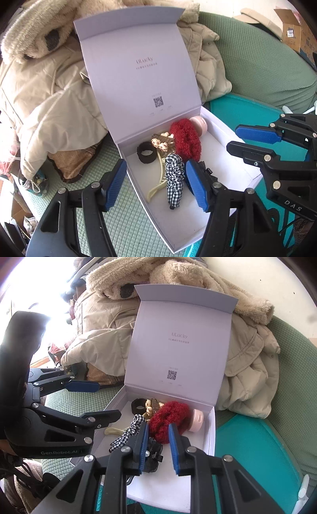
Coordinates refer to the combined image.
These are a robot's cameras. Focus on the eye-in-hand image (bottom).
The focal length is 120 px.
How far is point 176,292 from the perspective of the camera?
19.5 centimetres

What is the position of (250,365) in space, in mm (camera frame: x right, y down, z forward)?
(274, -84, 273)

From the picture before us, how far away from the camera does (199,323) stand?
0.226 metres

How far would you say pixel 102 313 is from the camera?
0.277 meters

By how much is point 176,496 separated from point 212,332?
1.115ft

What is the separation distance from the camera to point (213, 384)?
9.69 inches

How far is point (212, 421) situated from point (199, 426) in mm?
30

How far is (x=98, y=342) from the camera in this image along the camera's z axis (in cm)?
25.2

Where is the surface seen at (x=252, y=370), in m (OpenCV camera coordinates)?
(0.265, -0.065, 0.257)

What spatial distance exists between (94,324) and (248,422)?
1.816 ft

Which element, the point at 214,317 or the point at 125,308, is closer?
the point at 214,317

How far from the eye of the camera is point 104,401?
13.10 inches

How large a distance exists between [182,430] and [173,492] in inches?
5.21

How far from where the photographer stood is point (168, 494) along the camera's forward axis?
6.50 inches

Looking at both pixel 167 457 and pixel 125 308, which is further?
pixel 125 308

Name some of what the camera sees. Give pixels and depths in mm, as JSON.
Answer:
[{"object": "pink round case", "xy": [196, 420], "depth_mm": 237}, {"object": "red fluffy scrunchie", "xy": [168, 419], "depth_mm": 219}, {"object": "black bow", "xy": [152, 456], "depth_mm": 193}]

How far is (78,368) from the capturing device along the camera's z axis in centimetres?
41.4

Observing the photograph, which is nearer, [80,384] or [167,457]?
[80,384]
